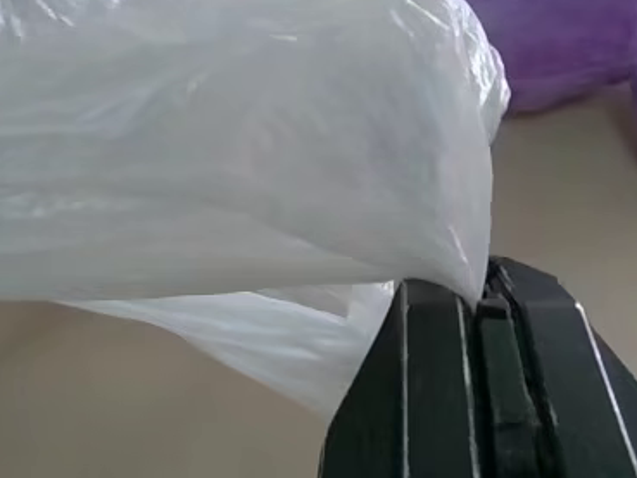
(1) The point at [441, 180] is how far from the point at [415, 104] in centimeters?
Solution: 1.3 cm
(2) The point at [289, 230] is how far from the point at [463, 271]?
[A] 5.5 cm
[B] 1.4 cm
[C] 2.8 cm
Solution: [C]
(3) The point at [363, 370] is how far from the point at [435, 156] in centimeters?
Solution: 3.4 cm
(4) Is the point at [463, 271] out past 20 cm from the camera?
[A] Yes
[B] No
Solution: [B]
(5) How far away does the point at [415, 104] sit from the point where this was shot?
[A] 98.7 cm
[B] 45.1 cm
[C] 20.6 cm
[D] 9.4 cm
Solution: [D]
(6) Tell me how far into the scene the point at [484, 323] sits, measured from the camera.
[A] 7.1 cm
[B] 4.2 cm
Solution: [A]
